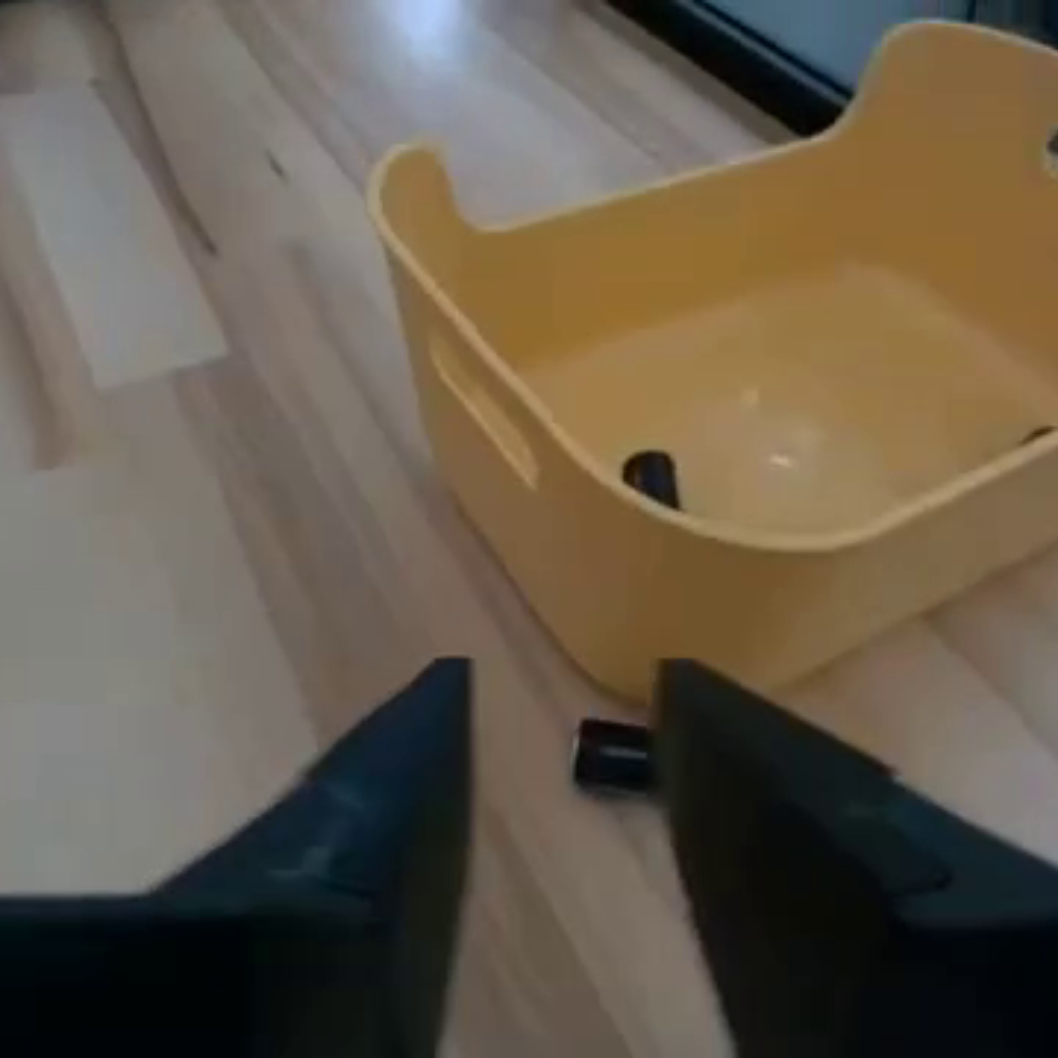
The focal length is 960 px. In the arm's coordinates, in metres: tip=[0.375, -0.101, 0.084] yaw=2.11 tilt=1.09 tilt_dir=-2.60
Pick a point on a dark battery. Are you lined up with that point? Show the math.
Dark battery: at (612, 756)
Spot straight below the gripper: (521, 969)
Offset right in the picture ≈ 0.020 m
Offset up in the picture ≈ 0.038 m
Picture right, in the arm's axes = (cos(yaw), sin(yaw)) = (cos(2.11), sin(2.11)) = (-0.513, 0.858)
Picture up, in the arm's axes = (-sin(yaw), cos(yaw)) = (-0.858, -0.513)
Move = offset right × picture right + offset up × picture up = 0.020 × (-0.513, 0.858) + 0.038 × (-0.858, -0.513) = (-0.043, -0.002) m
Target = tip + move = (0.375, -0.101) + (-0.043, -0.002) = (0.332, -0.103) m
Length of the move = √((-0.043)² + (-0.002)²) = 0.043 m
Lined up (within 0.02 m)? 0.043 ≥ 0.02, so no
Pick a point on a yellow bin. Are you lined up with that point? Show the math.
Yellow bin: at (903, 442)
Spot straight below the gripper: (521, 969)
Offset right in the picture ≈ 0.112 m
Offset up in the picture ≈ 0.140 m
Picture right, in the arm's axes = (cos(yaw), sin(yaw)) = (cos(2.11), sin(2.11)) = (-0.513, 0.858)
Picture up, in the arm's axes = (-sin(yaw), cos(yaw)) = (-0.858, -0.513)
Move = offset right × picture right + offset up × picture up = 0.112 × (-0.513, 0.858) + 0.140 × (-0.858, -0.513) = (-0.178, 0.024) m
Target = tip + move = (0.375, -0.101) + (-0.178, 0.024) = (0.197, -0.077) m
Length of the move = √((-0.178)² + 0.024²) = 0.180 m
Lined up (within 0.02 m)? 0.180 ≥ 0.02, so no
